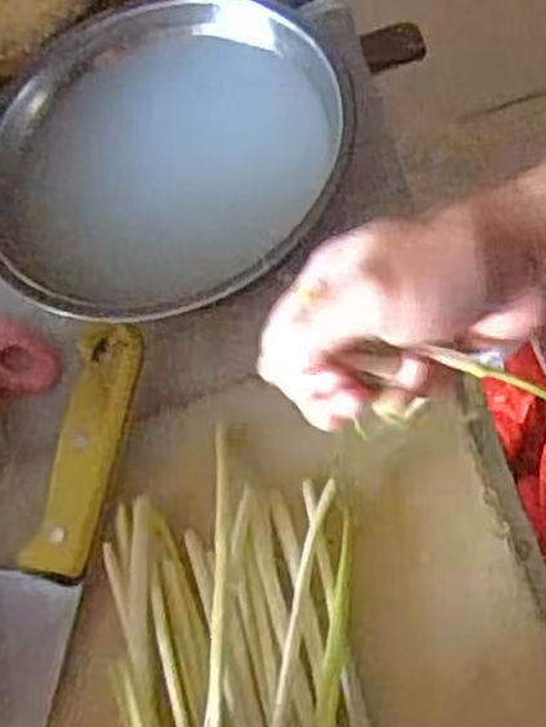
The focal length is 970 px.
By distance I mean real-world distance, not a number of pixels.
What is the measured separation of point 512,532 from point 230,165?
0.226m

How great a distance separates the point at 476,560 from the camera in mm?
401

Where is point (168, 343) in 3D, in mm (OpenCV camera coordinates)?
(-50, -11, 468)

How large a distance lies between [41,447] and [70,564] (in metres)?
0.072

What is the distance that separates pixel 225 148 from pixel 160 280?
80mm

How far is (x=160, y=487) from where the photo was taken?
453 millimetres

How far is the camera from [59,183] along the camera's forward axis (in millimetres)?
482

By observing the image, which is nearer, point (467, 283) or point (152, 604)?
point (467, 283)

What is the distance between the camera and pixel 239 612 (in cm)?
40.0

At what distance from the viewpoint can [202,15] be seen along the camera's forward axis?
1.644ft

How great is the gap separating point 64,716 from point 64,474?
93 millimetres

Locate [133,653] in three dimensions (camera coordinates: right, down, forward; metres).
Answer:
(-0.053, 0.109, 0.395)

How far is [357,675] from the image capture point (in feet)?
1.270

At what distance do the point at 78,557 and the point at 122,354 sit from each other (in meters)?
0.088

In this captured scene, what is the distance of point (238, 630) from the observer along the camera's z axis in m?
0.398

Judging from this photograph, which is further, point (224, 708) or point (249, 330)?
point (249, 330)

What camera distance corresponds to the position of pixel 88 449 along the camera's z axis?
0.440m

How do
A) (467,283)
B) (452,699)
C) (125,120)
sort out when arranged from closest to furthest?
(467,283) → (452,699) → (125,120)

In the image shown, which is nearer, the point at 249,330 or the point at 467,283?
the point at 467,283

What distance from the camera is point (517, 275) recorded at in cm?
31.4

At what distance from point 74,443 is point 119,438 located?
19mm

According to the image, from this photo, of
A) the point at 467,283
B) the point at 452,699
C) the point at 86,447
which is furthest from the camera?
the point at 86,447

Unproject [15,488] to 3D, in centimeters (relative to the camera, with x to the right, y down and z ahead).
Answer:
(-11.6, 5.5, 46.2)
